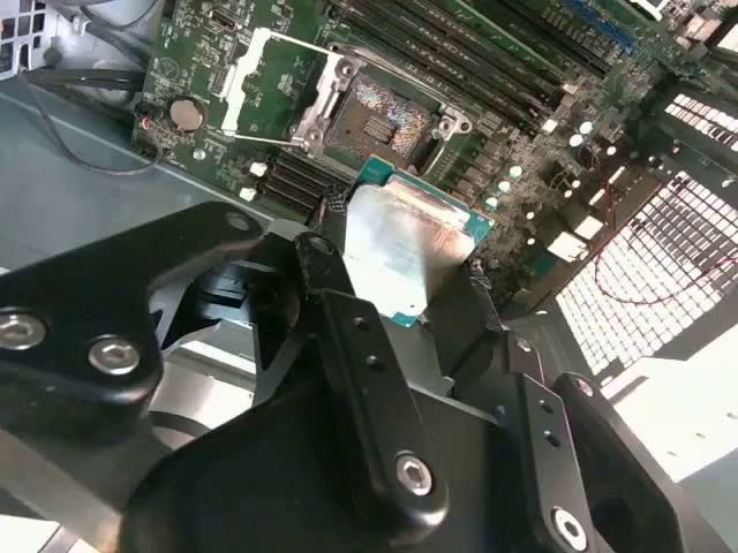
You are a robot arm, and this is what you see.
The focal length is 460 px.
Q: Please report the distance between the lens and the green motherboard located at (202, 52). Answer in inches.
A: 11 inches
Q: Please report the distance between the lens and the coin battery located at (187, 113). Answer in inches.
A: 11 inches
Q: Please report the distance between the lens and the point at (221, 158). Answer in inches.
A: 12 inches
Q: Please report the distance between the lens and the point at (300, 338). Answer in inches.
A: 4 inches
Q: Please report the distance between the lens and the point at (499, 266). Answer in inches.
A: 14 inches
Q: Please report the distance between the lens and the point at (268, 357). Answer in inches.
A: 4 inches
